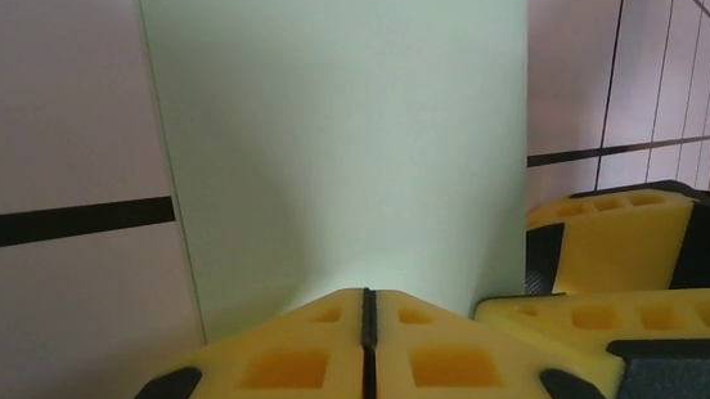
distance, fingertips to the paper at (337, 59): 4.8 centimetres
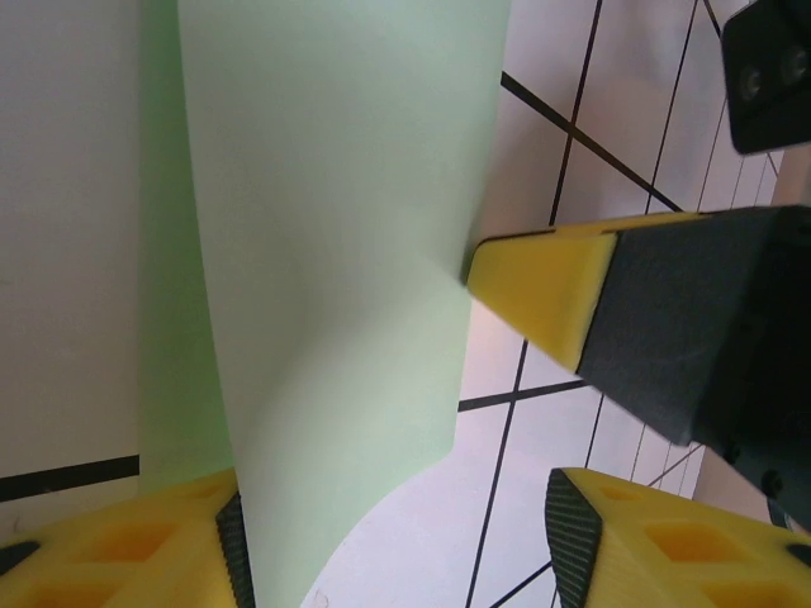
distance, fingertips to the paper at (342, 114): 7.7 centimetres
